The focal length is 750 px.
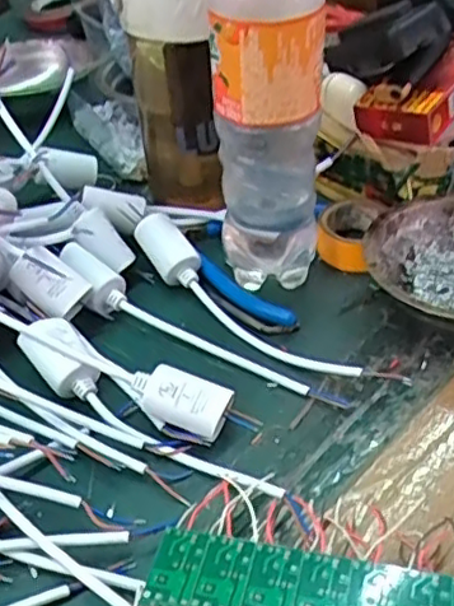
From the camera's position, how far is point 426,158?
49.0 cm

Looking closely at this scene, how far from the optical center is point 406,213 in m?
0.495

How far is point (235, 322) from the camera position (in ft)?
1.551

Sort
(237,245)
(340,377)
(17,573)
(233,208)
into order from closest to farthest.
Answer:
(17,573)
(340,377)
(233,208)
(237,245)

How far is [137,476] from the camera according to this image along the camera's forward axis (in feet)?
1.265

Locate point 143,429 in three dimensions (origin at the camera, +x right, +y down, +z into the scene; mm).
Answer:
(-45, 69, 406)

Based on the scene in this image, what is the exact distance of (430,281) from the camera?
48.0 cm

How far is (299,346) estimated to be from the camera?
46.0 cm

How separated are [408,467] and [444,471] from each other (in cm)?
1.8

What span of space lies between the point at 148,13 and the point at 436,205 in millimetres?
219

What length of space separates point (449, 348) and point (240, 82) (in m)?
0.194

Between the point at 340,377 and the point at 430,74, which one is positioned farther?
the point at 430,74

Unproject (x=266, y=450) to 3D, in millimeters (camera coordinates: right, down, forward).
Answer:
(21, 79, 399)

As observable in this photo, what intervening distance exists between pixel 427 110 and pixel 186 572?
0.323 metres

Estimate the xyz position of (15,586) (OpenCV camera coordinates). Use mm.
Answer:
(-98, 132, 345)

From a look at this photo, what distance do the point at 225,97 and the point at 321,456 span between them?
0.655ft

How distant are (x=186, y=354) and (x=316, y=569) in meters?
0.184

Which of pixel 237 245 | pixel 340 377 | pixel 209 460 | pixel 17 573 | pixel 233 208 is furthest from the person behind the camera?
pixel 237 245

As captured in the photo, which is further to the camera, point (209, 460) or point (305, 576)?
point (209, 460)

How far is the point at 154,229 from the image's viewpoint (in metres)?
0.505

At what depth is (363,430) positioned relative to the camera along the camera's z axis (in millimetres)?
403

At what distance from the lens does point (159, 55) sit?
1.598 feet

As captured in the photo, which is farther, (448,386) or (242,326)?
(242,326)
